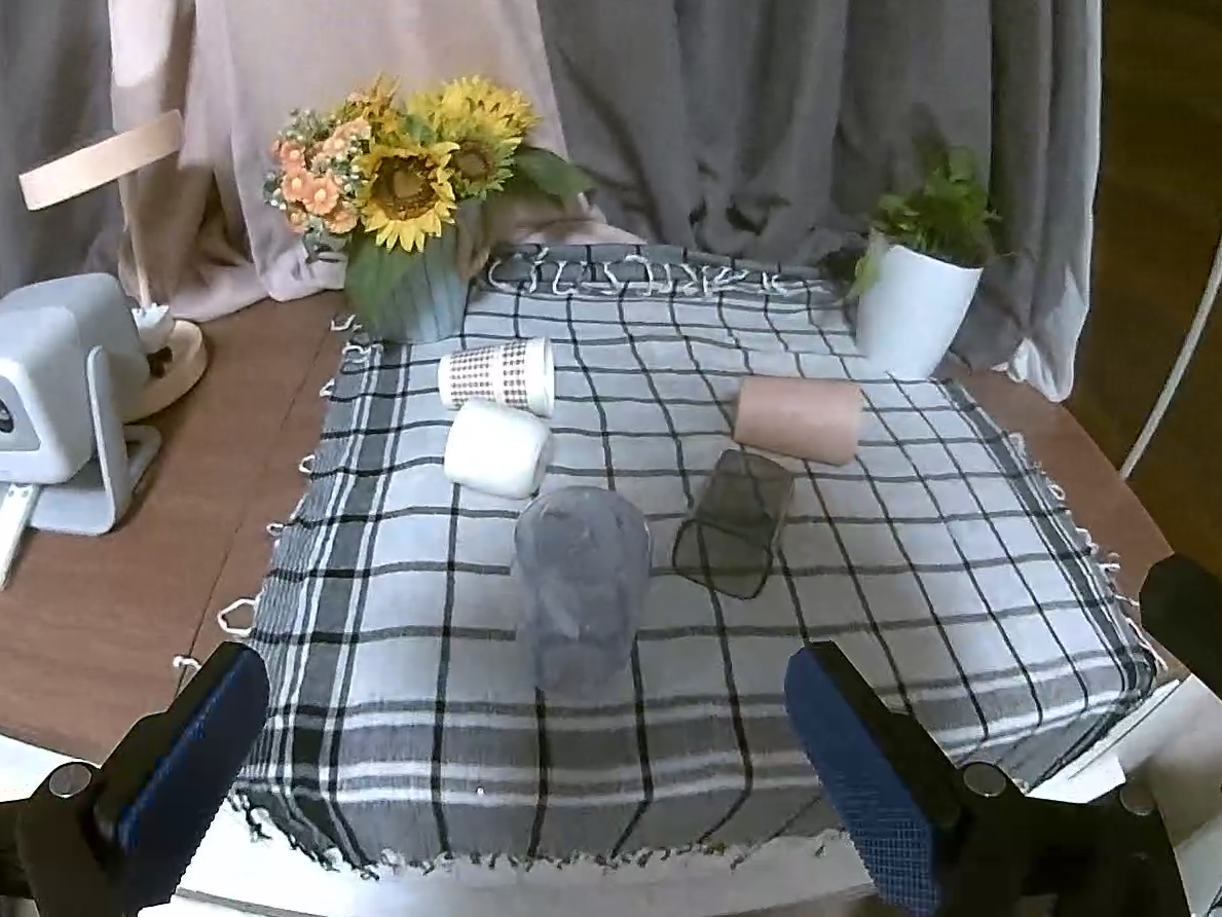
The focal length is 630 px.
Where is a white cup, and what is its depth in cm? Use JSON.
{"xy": [495, 449], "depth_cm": 44.8}
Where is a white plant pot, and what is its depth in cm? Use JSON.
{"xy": [913, 309], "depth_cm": 57.2}
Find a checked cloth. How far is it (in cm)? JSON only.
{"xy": [410, 741], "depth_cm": 33.1}
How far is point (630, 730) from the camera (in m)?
0.338
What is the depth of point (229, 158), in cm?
64.9
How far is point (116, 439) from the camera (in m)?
0.430
